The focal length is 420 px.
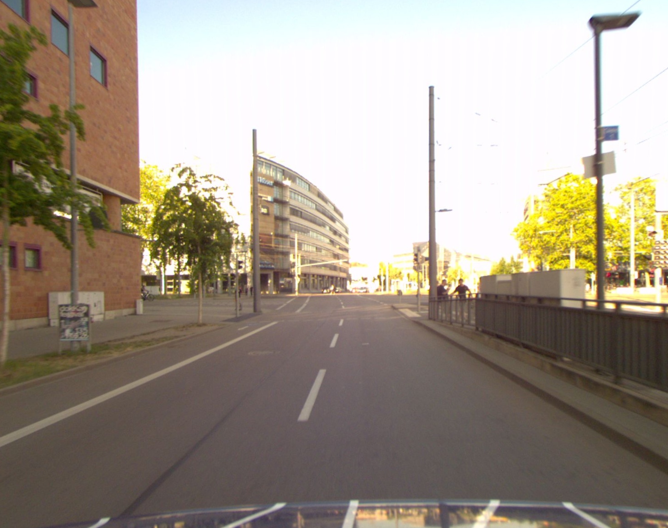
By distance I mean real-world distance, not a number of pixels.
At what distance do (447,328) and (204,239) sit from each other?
11257 mm

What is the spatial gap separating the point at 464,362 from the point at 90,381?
294 inches

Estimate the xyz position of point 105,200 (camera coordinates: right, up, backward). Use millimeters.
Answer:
(-11352, 3104, -21759)

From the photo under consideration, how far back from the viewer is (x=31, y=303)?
16305 mm

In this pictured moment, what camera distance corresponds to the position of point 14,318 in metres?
15.4

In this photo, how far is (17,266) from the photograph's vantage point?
15709 mm

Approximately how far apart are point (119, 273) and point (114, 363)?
14.2m

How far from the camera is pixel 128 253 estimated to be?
77.2 feet

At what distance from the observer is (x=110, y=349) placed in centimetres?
1212

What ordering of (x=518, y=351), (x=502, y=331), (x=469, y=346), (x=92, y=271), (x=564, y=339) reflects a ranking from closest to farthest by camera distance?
1. (x=564, y=339)
2. (x=518, y=351)
3. (x=502, y=331)
4. (x=469, y=346)
5. (x=92, y=271)

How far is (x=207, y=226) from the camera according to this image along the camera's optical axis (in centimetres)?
1813

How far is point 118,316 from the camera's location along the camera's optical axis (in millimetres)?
22210

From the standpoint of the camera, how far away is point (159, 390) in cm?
721

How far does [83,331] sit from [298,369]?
18.9ft

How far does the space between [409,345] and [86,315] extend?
26.7ft

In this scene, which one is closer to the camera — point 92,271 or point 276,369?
point 276,369

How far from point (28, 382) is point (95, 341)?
5805mm

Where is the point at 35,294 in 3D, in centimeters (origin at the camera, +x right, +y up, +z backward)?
(-1134, -125, -1653)

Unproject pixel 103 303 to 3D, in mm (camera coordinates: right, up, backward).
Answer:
(-10944, -1985, -20496)

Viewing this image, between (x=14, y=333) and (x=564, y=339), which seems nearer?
(x=564, y=339)

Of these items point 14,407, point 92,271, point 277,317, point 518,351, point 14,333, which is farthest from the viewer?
point 277,317

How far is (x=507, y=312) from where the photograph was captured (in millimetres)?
8041

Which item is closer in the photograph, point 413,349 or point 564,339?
point 564,339
